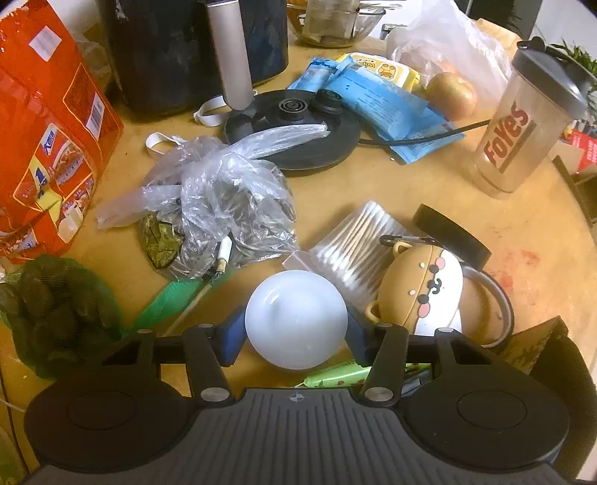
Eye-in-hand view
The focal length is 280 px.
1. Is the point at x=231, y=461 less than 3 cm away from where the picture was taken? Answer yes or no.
No.
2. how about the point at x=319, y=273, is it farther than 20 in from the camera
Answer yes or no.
No.
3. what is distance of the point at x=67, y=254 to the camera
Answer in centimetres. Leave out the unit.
21.7
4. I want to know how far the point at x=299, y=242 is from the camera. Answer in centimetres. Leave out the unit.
23.3
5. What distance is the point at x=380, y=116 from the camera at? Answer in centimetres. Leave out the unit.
28.2
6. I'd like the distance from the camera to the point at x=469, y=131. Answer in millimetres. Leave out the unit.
332
